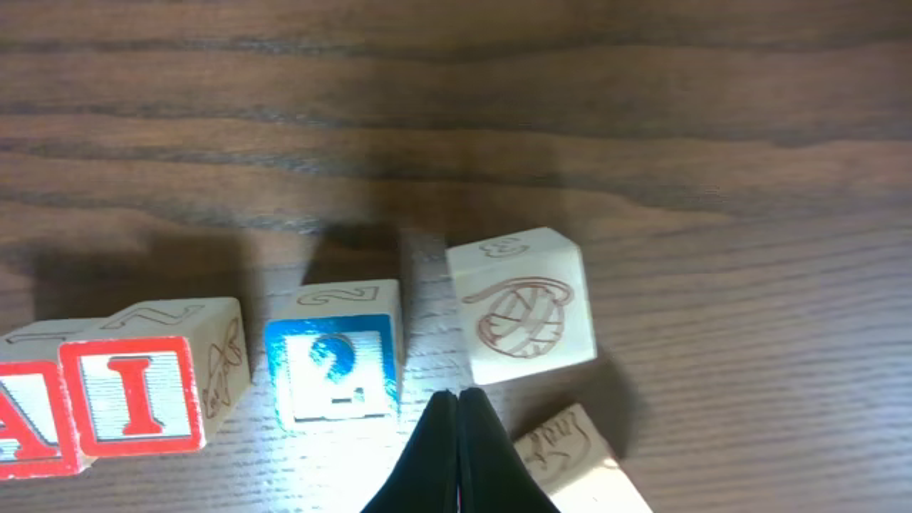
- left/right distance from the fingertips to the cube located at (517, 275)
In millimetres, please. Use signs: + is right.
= 15
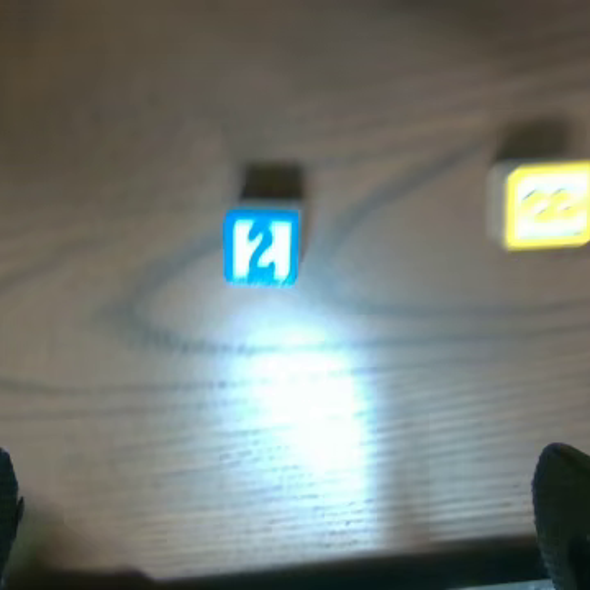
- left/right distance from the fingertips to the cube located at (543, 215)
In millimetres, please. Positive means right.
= 100
